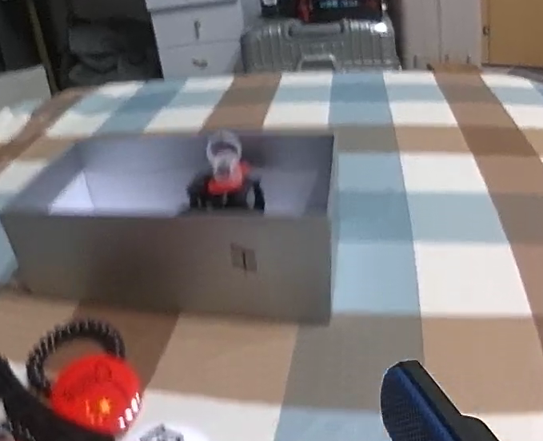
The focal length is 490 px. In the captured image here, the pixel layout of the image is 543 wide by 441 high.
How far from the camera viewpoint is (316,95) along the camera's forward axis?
0.544 metres

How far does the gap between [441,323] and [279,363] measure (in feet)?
0.284

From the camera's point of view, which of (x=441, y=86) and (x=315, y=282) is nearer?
(x=315, y=282)

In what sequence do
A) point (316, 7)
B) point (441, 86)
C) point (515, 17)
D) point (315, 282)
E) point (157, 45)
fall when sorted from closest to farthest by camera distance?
point (315, 282)
point (441, 86)
point (316, 7)
point (157, 45)
point (515, 17)

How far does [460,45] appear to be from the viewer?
151.6 centimetres

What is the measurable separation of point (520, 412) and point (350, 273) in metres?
0.127

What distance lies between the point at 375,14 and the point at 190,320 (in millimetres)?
1317

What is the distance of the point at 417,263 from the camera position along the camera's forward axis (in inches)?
11.19

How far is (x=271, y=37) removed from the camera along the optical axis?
1.409 metres

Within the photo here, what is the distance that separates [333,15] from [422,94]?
955 mm

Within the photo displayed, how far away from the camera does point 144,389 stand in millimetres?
220

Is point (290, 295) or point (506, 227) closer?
point (290, 295)

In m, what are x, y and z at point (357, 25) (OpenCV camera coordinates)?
(0.269, -0.561, 1.353)

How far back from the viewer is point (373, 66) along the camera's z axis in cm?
140.4

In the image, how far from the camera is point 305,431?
0.643 feet

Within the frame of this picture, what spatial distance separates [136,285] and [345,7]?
1.303m

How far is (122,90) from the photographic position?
64.1cm

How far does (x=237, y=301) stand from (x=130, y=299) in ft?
0.204

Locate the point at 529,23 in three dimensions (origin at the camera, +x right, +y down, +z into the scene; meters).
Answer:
(1.200, -0.859, 1.879)

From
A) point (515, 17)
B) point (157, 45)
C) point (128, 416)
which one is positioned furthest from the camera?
point (515, 17)

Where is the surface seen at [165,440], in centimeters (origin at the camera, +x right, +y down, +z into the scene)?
(-4.1, 9.3, 18.9)

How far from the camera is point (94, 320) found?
0.262 m

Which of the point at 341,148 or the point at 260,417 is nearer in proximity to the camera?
the point at 260,417
